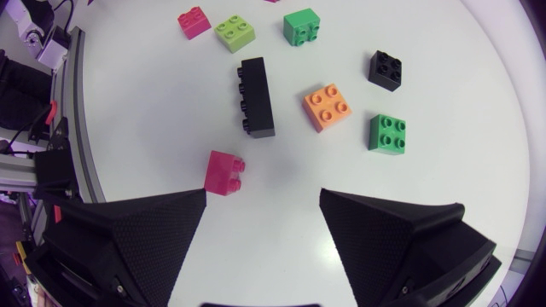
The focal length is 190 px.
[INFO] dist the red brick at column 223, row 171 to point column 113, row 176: 0.160 meters
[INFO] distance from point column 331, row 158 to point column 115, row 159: 0.241 meters
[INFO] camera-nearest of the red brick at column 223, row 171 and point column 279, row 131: The red brick at column 223, row 171
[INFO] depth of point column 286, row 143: 0.172 meters
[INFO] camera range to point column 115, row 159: 0.184 meters
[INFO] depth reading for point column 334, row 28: 0.187 meters
